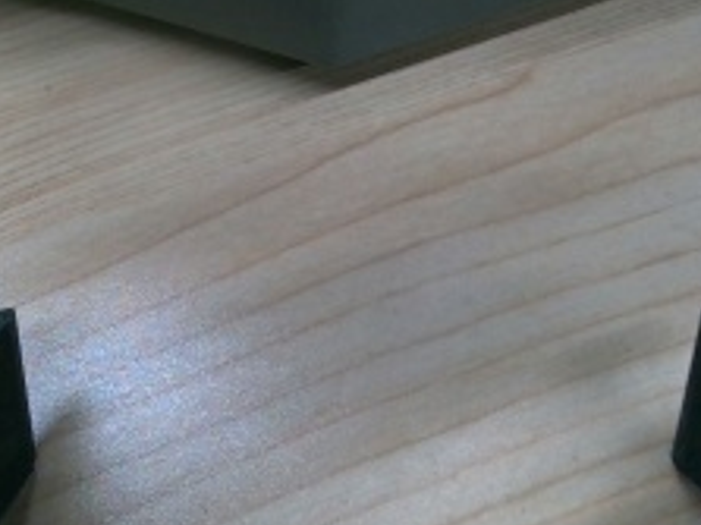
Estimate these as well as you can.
**Question:** Measure the table at (278, 441) to the tray at (325, 17), straight line. Answer in centimetres.
**Answer:** ~8.8 cm

**Question:** Measure pixel (17, 231) to pixel (567, 190), straight line. Answer in centimetres.
**Answer:** ~11.2 cm

**Question:** Measure pixel (287, 337) to pixel (133, 130), straight line. Answer in centimetres.
**Answer:** ~6.1 cm

**Question:** Measure pixel (224, 99) to pixel (246, 218), straight line. Answer in centimetres.
**Answer:** ~3.4 cm

**Question:** Depth reading at the tray at (325, 17)? Answer in centimetres.
**Answer:** ~14.5 cm

**Question:** Estimate depth: pixel (133, 130). Answer in centimetres.
**Answer:** ~14.7 cm

**Question:** What distance is the table at (278, 441) from the camera at? Answer in centimetres.
**Answer:** ~11.5 cm

**Question:** How far back from the lens is pixel (579, 394)? Answer in centimetres.
**Answer:** ~12.3 cm

